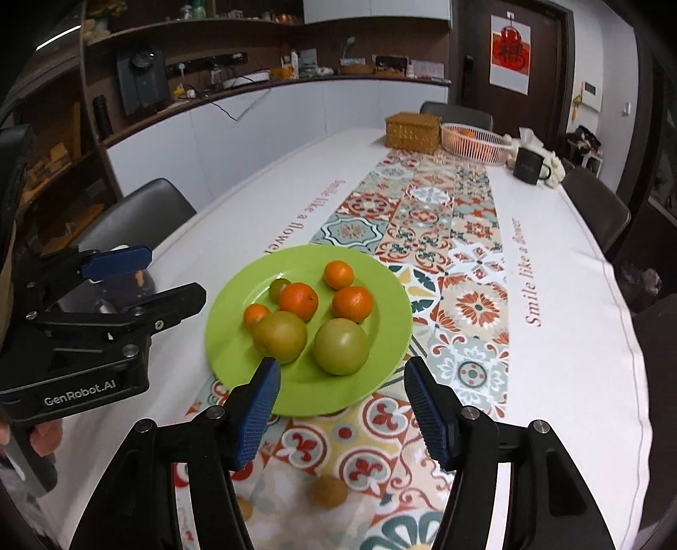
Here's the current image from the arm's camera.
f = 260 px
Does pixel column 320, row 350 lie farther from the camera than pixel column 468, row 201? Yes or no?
No.

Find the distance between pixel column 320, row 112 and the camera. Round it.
61 inches.

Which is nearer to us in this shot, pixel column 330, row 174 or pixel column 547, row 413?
Pixel column 547, row 413.

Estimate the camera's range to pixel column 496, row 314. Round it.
11 inches.

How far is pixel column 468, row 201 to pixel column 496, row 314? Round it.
12 inches.

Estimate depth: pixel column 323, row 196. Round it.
19 inches.

